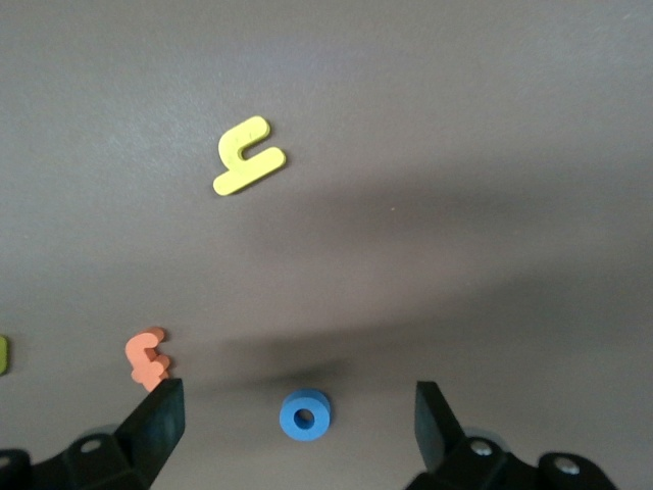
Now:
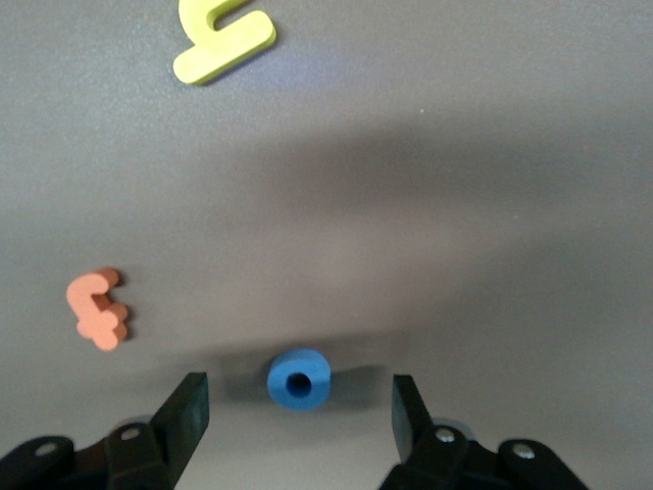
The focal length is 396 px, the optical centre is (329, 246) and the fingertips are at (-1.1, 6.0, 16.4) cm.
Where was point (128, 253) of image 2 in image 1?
[172, 316]
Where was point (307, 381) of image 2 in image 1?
[311, 416]
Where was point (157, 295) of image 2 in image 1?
[193, 347]
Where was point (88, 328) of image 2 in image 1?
[140, 375]
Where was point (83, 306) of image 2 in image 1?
[137, 358]
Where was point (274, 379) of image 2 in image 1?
[285, 414]
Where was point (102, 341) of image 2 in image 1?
[150, 385]
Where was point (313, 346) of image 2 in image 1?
[317, 386]
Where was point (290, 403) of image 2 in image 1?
[297, 434]
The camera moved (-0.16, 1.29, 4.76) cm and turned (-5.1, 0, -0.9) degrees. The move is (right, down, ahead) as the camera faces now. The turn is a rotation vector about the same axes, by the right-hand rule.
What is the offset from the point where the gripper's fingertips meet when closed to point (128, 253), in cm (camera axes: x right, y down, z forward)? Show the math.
Match in image 1: (172, 316)
Lens distortion: small
Corrected for the turn = (172, 316) rotated by (5.1, 0, 0.9) degrees = (173, 278)
Shift in x = 173 - 128 = 45 px
Pixels from centre = 173 - 329 = -156 px
Depth = (focal length × move right - pixels from centre × move ahead) / shift = (396 × (-0.16) - (-156) × 4.76) / 45 = (-63.36 - (-742.56)) / 45 = 679.2 / 45 = 15.1 cm
Right of the camera = (x - centre x) × depth / focal length = (128 - 329) × 15.1 / 396 = -7.7 cm
Down from the camera = (y - centre y) × depth / focal length = (253 - 246) × 15.1 / 396 = 0.3 cm
Offset = (right, down, depth) - fingertips = (-7.7, 0.3, 15.1) - (-1.1, 6.0, 16.4) = (-6.6, -5.7, -1.3) cm
If I closed now, would that point be between the fingertips? no
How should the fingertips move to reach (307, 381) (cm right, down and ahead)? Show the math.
Match in image 1: (311, 416)
Lens distortion: small
Corrected for the turn = (311, 416) rotated by (5.1, 0, 0.9) degrees = (309, 375)
Shift in y = 375 - 381 = -6 px, too small to triangulate
Depth ≈ 16.3 cm
Right of the camera = (x - centre x) × depth / focal length = (307 - 329) × 16.3 / 396 = -0.9 cm
Down from the camera = (y - centre y) × depth / focal length = (381 - 246) × 16.3 / 396 = 5.6 cm
Offset = (right, down, depth) - fingertips = (-0.9, 5.6, 16.3) - (-1.1, 6.0, 16.4) = (0.2, -0.4, -0.1) cm
If I closed now, would that point be between the fingertips? yes
